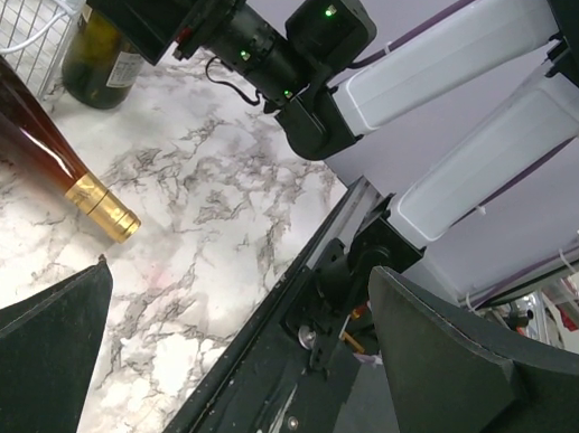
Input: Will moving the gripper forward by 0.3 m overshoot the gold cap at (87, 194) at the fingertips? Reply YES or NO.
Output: YES
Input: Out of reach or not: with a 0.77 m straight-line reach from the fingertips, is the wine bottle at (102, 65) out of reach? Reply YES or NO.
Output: NO
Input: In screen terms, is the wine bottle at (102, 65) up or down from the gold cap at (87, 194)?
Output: Up
